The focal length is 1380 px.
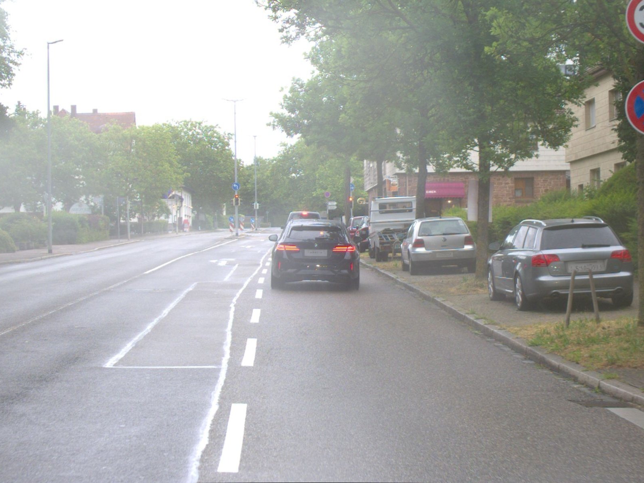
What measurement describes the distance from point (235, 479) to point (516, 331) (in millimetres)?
10505

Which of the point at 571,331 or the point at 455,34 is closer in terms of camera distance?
the point at 571,331

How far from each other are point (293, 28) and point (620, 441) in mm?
20077

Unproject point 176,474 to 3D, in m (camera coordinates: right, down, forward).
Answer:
(-0.85, 1.36, 8.09)

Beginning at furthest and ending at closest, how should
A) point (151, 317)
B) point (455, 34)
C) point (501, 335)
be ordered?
point (455, 34) > point (151, 317) > point (501, 335)

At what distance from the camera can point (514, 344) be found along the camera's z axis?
1731cm

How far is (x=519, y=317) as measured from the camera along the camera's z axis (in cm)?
2045

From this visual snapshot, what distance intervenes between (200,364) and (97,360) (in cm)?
111

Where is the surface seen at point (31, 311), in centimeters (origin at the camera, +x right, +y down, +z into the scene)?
(-468, 112, 2219)

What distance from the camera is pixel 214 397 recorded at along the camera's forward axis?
38.0 feet

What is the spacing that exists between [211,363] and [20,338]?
3734 mm

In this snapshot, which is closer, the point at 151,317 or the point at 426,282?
the point at 151,317

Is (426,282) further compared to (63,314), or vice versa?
(426,282)

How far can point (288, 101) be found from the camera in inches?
2116

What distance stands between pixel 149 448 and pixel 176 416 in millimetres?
1591

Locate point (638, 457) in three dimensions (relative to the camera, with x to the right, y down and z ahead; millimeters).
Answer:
(2099, 1423, 9166)

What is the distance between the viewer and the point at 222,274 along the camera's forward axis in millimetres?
28671

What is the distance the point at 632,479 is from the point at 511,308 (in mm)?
13825

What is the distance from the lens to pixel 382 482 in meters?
8.20

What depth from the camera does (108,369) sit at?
538 inches

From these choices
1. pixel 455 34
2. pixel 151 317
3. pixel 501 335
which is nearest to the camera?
pixel 501 335

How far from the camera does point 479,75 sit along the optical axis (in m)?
27.8

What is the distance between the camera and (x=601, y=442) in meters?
9.60
